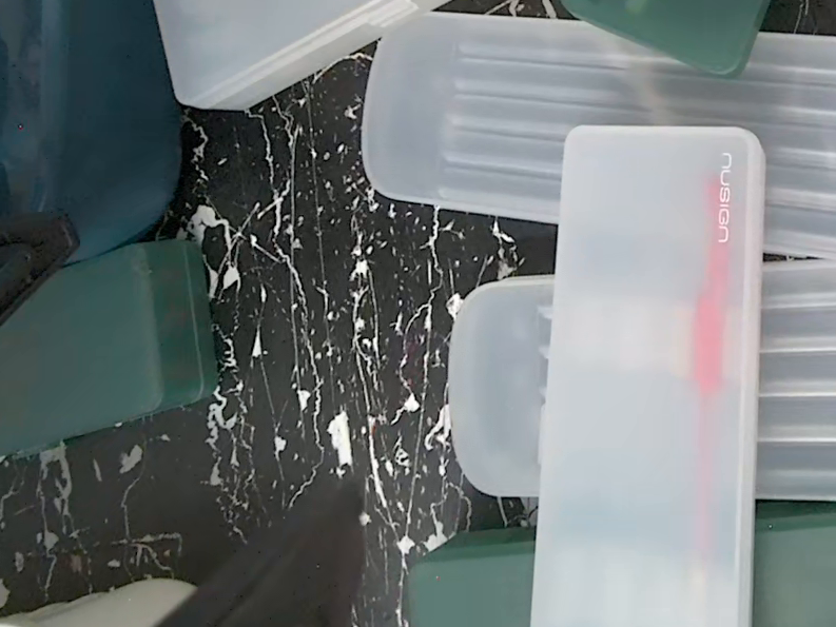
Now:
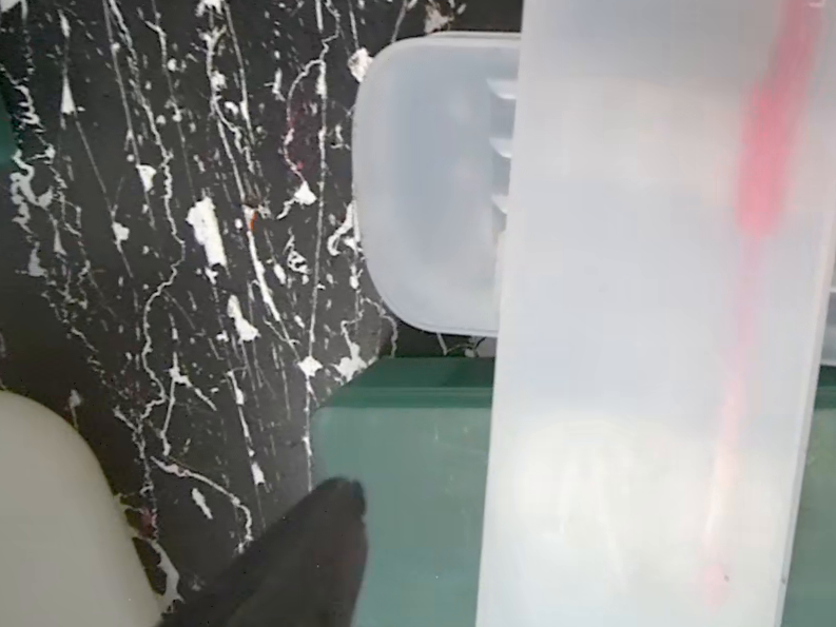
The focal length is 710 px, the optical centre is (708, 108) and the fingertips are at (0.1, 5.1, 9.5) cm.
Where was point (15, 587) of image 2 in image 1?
out of view
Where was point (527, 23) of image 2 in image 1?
[558, 267]
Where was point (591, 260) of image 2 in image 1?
[601, 424]
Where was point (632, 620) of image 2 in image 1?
out of view
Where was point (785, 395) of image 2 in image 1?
[730, 510]
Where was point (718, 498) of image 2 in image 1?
[693, 605]
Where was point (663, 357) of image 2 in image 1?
[650, 493]
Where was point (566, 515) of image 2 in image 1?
out of view
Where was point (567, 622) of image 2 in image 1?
out of view
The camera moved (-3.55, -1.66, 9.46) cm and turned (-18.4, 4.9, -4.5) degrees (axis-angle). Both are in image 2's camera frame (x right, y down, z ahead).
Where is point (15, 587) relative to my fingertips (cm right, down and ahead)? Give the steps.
In image 1: out of view, so can't triangulate
Depth by eye ≈ 20.8 cm
Right of the camera ≈ -20.4 cm
Down from the camera ≈ 13.1 cm
From the fingertips = (right, down, depth) - fingertips = (-20.4, 13.1, 20.8) - (0.1, 5.1, 9.5) = (-20.5, 8.0, 11.3) cm
Would closing now pinch that exact spot? no
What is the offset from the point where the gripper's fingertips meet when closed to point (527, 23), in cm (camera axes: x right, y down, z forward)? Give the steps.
In image 1: (558, 267)
Lens distortion: small
With the camera's turn undone = (558, 267) rotated by (18.4, -4.9, 4.5) degrees = (493, 22)
Disparity in x = 493 - 527 = -34 px
Pixels from centre = 493 - 708 = -215 px
Depth = (focal length × move right - pixels from centre × move ahead) / disparity = (710 × (-3.55) - (-215) × 9.46) / (-34) = (-2520.5 - (-2033.9)) / (-34) = -486.6 / (-34) = 14.3 cm
Right of the camera = (x - centre x) × depth / focal length = (527 - 708) × 14.3 / 710 = -3.6 cm
Down from the camera = (y - centre y) × depth / focal length = (23 - 108) × 14.3 / 710 = -1.7 cm
From the fingertips = (right, down, depth) - fingertips = (-3.6, -1.7, 14.3) - (0.1, 5.1, 9.5) = (-3.7, -6.8, 4.8) cm
Would closing now pinch that exact spot? no
